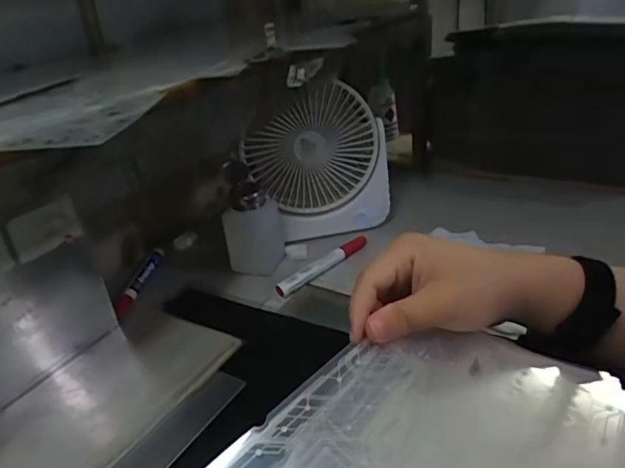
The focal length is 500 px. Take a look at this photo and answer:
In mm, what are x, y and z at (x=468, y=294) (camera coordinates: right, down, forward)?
(106, 41, 337)

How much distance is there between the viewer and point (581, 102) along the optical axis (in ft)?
2.361

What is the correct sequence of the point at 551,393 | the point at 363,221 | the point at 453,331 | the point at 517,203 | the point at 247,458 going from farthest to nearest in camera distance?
the point at 517,203
the point at 363,221
the point at 453,331
the point at 551,393
the point at 247,458

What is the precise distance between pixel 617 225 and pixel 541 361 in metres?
0.543

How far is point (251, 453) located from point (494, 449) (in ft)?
0.442

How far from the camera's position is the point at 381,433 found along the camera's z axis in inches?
11.16

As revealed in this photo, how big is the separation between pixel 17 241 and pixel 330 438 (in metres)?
0.314

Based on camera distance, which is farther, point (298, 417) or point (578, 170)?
point (578, 170)

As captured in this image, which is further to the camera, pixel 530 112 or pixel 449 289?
pixel 530 112

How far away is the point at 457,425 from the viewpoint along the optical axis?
0.291 meters

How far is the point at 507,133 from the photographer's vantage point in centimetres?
85.0

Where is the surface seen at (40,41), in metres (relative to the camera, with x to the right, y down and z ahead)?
(-0.301, -0.213, 0.552)

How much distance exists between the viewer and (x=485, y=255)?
35.0 centimetres

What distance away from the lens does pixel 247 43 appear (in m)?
0.789

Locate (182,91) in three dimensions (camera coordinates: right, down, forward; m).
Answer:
(-0.093, -0.102, 0.357)

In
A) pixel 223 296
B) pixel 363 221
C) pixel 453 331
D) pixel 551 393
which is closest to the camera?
pixel 551 393

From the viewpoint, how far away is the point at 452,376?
324 mm

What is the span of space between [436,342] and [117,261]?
0.489 meters

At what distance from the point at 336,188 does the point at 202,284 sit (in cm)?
20.5

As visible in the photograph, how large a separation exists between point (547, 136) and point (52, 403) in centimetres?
76.2

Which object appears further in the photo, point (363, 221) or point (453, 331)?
point (363, 221)

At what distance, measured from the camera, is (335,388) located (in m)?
0.300

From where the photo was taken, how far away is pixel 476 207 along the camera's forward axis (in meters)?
0.793
